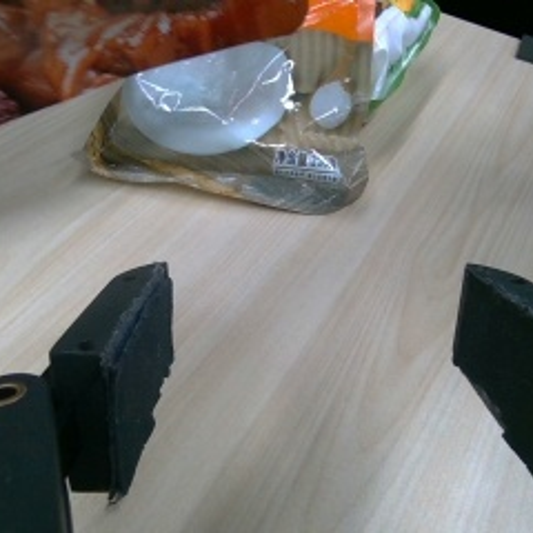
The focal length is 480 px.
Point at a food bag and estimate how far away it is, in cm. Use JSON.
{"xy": [232, 123], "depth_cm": 23.6}
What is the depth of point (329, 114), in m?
0.251
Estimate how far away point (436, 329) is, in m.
0.211
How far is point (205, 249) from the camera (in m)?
0.227
